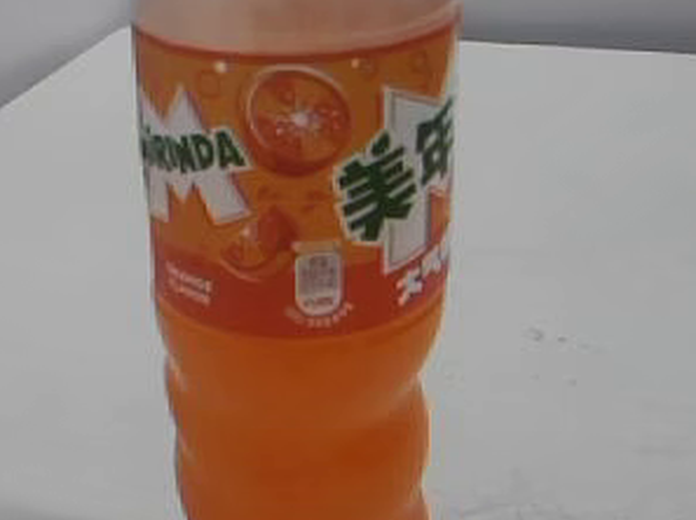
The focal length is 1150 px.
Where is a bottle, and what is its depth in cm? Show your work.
Location: (301, 378)
Edge pixels: (153, 274), (448, 274)
Size in the image = 448 - 153 = 295 px
True size ≈ 5.6 cm
Distance = focal length × true size / size in the image = 1150 × 5.6 / 295 = 21.8 cm
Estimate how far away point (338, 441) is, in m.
0.225
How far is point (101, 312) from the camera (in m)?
0.437
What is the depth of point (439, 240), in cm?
21.7
